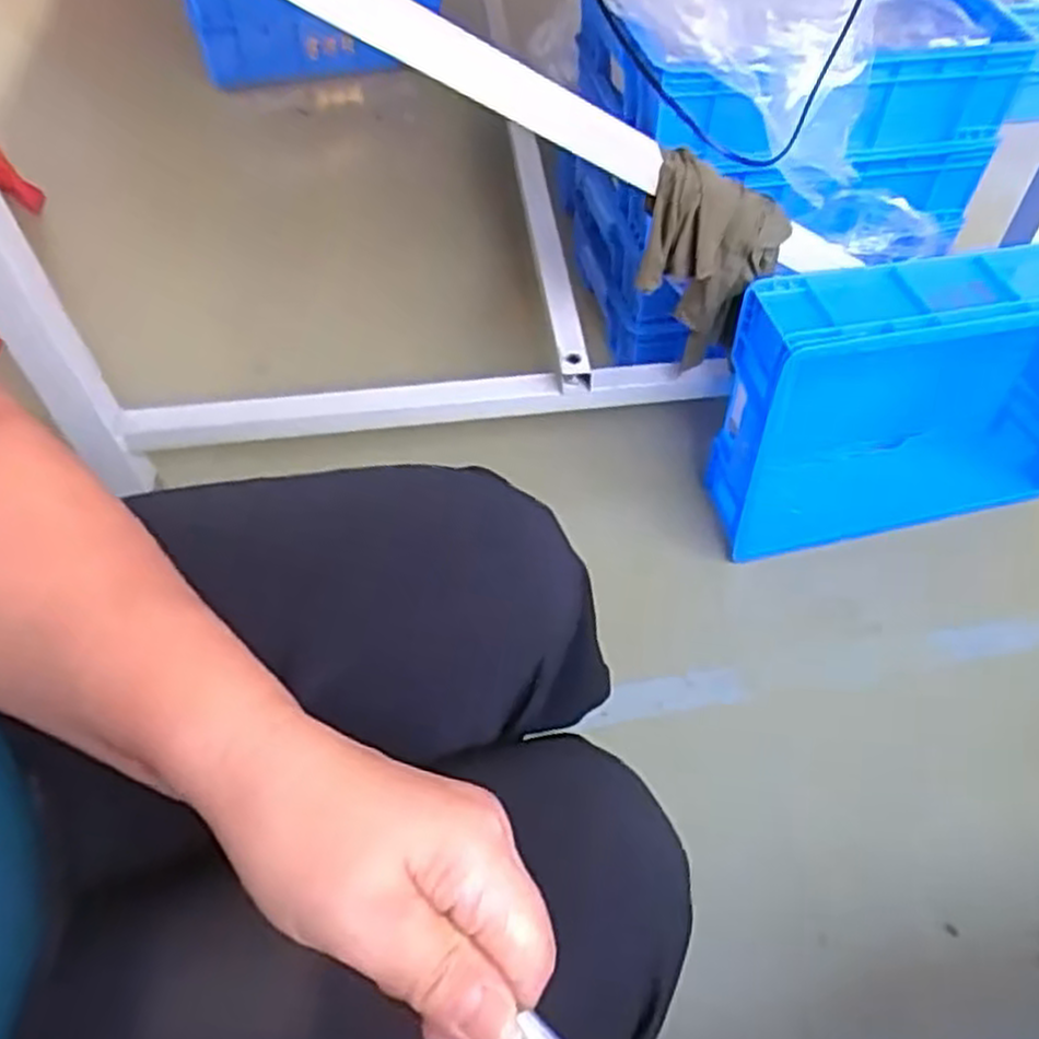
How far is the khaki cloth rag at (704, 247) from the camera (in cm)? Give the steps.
Opposite edges: (777, 203), (680, 370)
Physical span ~ 18.0 cm
Apparent span = sqrt((777 - 680)**2 + (370 - 203)**2) = 193 px
Focal length ~ 850 px
Distance = focal length * physical span / apparent span = 850 * 18.0 / 193 = 79.3 cm
